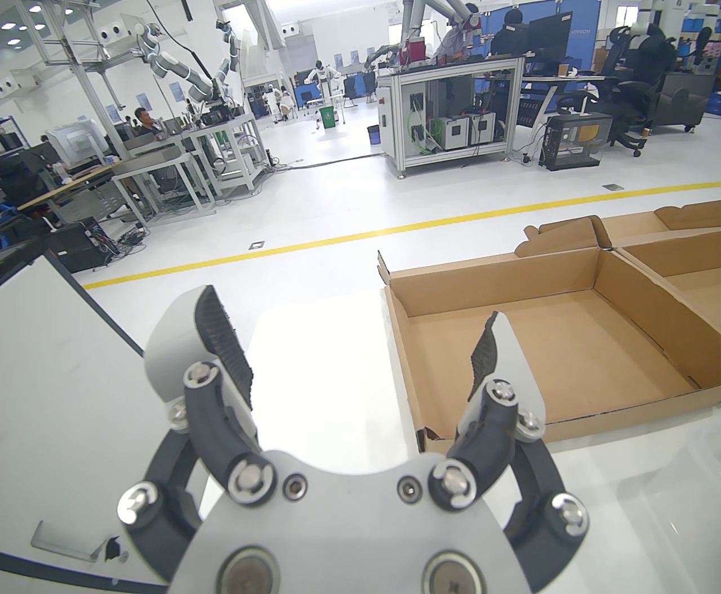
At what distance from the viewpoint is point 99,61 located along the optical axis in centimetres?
291.8

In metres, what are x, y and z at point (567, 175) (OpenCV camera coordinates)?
(1.941, -1.113, 2.295)

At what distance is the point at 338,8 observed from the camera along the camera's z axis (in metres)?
4.981

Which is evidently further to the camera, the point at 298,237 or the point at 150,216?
the point at 150,216

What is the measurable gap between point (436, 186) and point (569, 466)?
2.687m

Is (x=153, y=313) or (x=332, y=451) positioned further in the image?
(x=153, y=313)

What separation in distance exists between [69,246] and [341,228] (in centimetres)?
256.7

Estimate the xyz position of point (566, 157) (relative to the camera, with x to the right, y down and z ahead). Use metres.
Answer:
(2.013, -1.323, 2.381)

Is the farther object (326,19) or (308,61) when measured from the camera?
(308,61)

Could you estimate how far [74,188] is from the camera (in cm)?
279.4

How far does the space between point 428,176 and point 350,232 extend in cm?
125.5

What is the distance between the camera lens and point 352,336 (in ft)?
1.356

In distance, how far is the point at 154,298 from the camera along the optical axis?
1.930m

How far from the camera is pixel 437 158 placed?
2777 mm

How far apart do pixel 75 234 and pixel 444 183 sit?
3.487m

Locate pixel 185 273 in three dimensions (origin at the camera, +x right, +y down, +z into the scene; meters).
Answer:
(-1.325, -0.213, 2.126)

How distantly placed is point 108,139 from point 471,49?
171.88 inches

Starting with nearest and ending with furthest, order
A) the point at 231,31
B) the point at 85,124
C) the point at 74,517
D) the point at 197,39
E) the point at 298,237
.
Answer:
the point at 74,517 < the point at 298,237 < the point at 85,124 < the point at 231,31 < the point at 197,39

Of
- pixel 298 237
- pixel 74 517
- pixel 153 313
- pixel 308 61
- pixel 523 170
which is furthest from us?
pixel 308 61

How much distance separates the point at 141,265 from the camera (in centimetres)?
239.2

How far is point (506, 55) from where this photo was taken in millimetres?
2319

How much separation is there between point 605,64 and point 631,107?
554mm

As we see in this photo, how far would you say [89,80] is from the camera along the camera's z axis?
2.979 m
